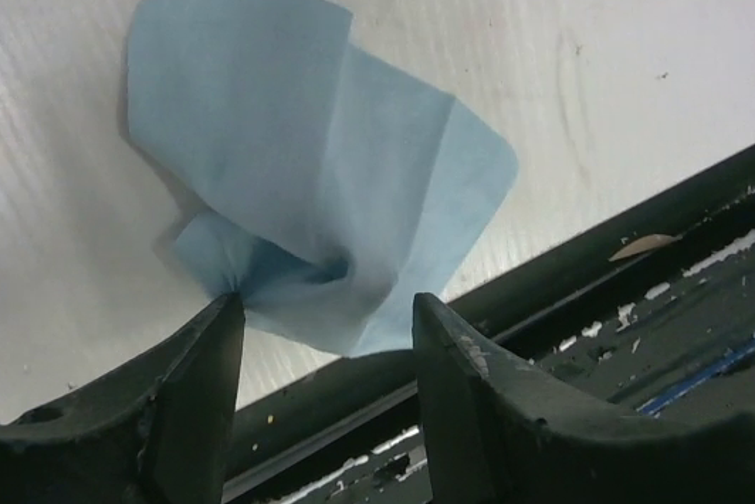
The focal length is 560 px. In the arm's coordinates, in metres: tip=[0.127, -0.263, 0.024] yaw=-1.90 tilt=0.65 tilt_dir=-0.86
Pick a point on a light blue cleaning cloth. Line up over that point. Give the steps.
Light blue cleaning cloth: pixel (351, 183)
Spot straight below the gripper: (324, 304)
Offset right in the picture ≈ 0.010 m
Offset up in the picture ≈ 0.031 m
Picture right, in the arm's axes = (cos(yaw), sin(yaw)) = (cos(-1.90), sin(-1.90)) = (-0.323, -0.946)
Picture up, in the arm's axes = (-sin(yaw), cos(yaw)) = (0.946, -0.323)
Move = offset right · picture right + offset up · picture up = 0.010 · (-0.323, -0.946) + 0.031 · (0.946, -0.323) = (0.026, -0.019) m
New position = tip + move = (0.127, -0.263) + (0.026, -0.019) = (0.153, -0.282) m
Length of the move = √(0.026² + (-0.019)²) = 0.032 m
Already lined up (within 0.02 m)? 0.032 ≥ 0.02, so no
